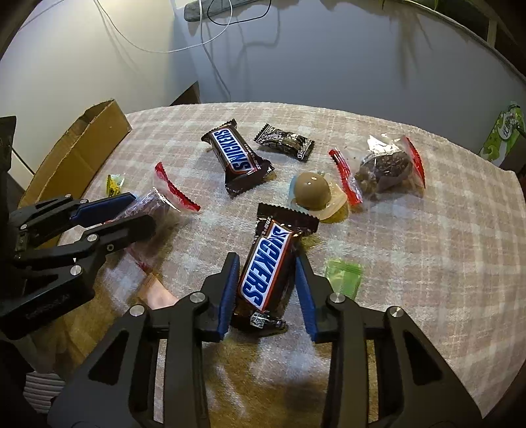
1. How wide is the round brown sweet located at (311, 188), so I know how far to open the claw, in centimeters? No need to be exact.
3
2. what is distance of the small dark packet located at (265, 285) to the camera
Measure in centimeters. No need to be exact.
10
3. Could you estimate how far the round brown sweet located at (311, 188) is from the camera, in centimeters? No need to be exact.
14
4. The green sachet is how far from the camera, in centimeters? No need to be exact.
11
